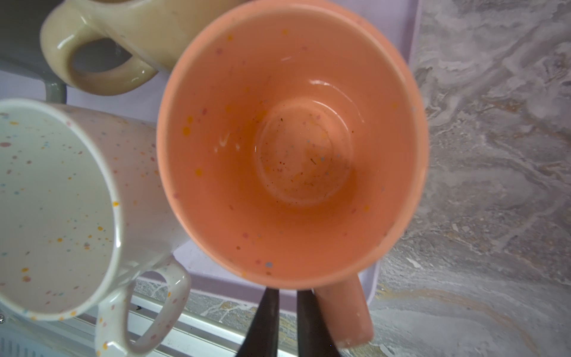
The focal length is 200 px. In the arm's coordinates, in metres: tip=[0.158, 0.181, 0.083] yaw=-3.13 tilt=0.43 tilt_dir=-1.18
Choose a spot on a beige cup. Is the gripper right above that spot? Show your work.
Beige cup: pixel (123, 37)
Spot straight below the gripper: (299, 232)
Gap right in the image ~ -0.070 m
Gap up in the image ~ 0.107 m
Image right, in the arm's axes = (cos(yaw), sin(yaw)) = (cos(-3.13), sin(-3.13)) = (-1.000, -0.012)
Image up, in the arm's axes = (-sin(yaw), cos(yaw)) = (0.012, -1.000)
Move = gap right * image right + gap up * image up = -0.070 * (-1.000, -0.012) + 0.107 * (0.012, -1.000) = (0.071, -0.106) m
New position = tip + move = (0.158, 0.181) + (0.071, -0.106) = (0.229, 0.075) m
Length of the move = sqrt(0.071**2 + (-0.106)**2) = 0.128 m
Lined up (within 0.02 m)? 0.128 >= 0.02, so no
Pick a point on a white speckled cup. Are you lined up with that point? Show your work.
White speckled cup: pixel (56, 198)
Spot straight below the gripper: (299, 232)
Gap right in the image ~ -0.143 m
Gap up in the image ~ 0.035 m
Image right, in the arm's axes = (cos(yaw), sin(yaw)) = (cos(-3.13), sin(-3.13)) = (-1.000, -0.012)
Image up, in the arm's axes = (-sin(yaw), cos(yaw)) = (0.012, -1.000)
Move = gap right * image right + gap up * image up = -0.143 * (-1.000, -0.012) + 0.035 * (0.012, -1.000) = (0.143, -0.033) m
New position = tip + move = (0.158, 0.181) + (0.143, -0.033) = (0.301, 0.148) m
Length of the move = sqrt(0.143**2 + (-0.033)**2) = 0.147 m
Lined up (within 0.02 m)? 0.147 >= 0.02, so no
